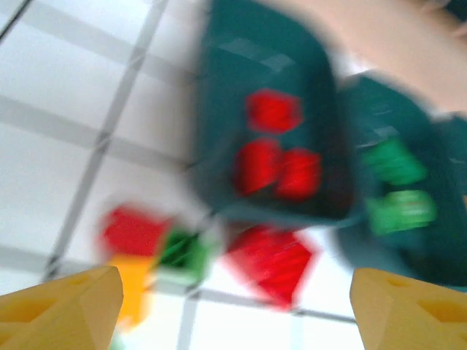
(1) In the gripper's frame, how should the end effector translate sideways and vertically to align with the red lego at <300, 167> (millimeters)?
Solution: 67 mm right, then 50 mm down
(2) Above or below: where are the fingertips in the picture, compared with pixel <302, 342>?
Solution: above
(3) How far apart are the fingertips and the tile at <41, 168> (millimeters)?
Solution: 187 mm
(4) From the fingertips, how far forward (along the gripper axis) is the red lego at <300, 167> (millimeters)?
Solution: 199 mm
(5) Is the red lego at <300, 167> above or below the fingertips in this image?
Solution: above
